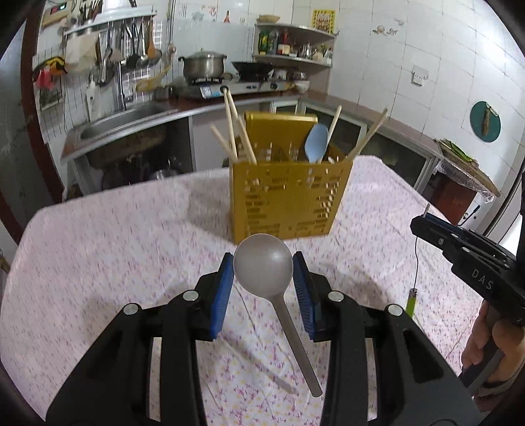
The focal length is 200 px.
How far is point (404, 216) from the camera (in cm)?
36.5
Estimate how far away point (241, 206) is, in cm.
24.5
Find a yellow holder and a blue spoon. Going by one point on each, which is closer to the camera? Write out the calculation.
Yellow holder: pixel (288, 197), depth ≈ 25.0 cm
Blue spoon: pixel (316, 143), depth ≈ 27.8 cm
Depths: 25.0 < 27.8
Closer to the camera: yellow holder
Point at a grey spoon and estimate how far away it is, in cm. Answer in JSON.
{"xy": [262, 269], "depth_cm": 11.5}
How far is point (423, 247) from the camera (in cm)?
29.9
